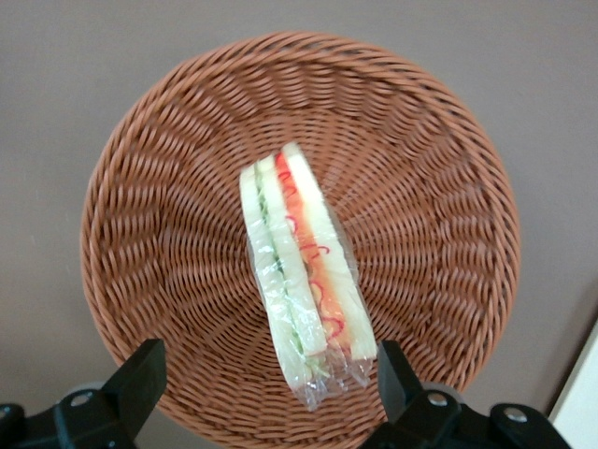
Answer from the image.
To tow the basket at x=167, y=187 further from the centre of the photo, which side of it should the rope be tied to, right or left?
Left
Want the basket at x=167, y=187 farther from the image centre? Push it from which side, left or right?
Right
